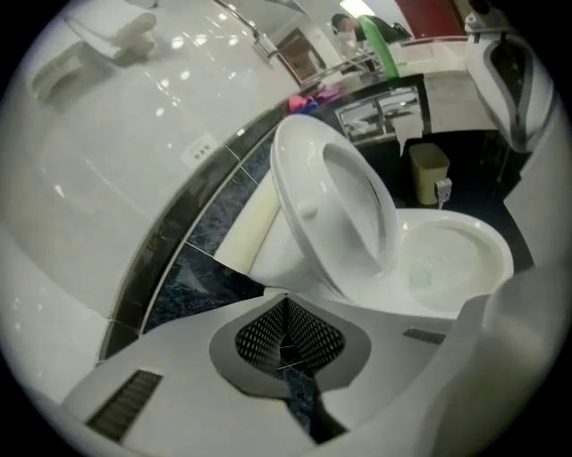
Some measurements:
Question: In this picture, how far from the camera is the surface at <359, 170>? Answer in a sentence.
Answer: The distance between the lens and the surface at <359, 170> is 0.267 metres.

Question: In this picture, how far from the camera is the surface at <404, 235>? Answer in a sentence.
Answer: The distance between the lens and the surface at <404, 235> is 0.351 metres.

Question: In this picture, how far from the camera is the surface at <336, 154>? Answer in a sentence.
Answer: The distance between the lens and the surface at <336, 154> is 0.225 metres.

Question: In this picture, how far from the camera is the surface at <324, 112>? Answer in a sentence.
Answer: The distance between the lens and the surface at <324, 112> is 0.414 metres.

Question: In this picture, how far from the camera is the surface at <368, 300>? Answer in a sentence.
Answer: The distance between the lens and the surface at <368, 300> is 0.202 metres.

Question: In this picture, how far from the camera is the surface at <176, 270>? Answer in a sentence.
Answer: The distance between the lens and the surface at <176, 270> is 0.224 metres.

